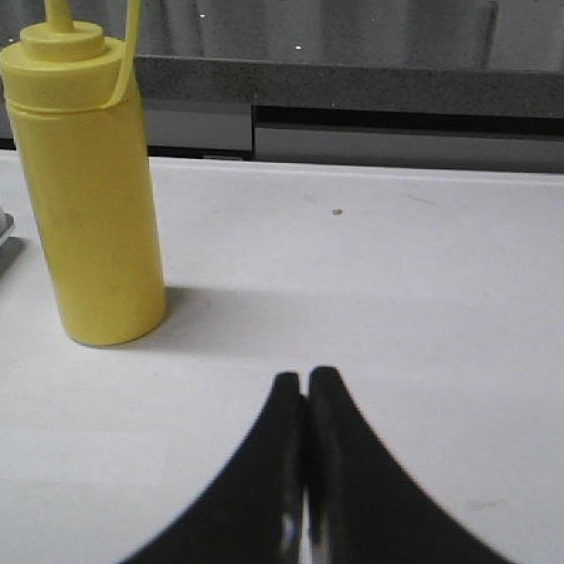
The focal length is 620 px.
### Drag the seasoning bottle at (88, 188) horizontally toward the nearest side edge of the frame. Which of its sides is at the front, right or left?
Left.

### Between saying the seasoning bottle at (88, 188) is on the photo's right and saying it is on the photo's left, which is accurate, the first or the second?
The second.

